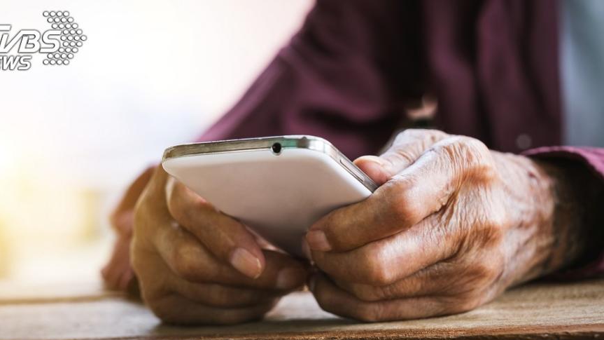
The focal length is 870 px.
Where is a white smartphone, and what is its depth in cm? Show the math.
Pixel: (271, 181)
Edges: (162, 165), (370, 194)
Size in pixels = sqrt((370 - 162)^2 + (194 - 165)^2) = 210 px
Actual size: about 8.6 cm
Distance = focal length * actual size / size in pixels = 870 * 8.6 / 210 = 35.6 cm
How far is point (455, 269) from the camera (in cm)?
41.1
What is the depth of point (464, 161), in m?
0.404
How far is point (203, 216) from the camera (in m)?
0.412
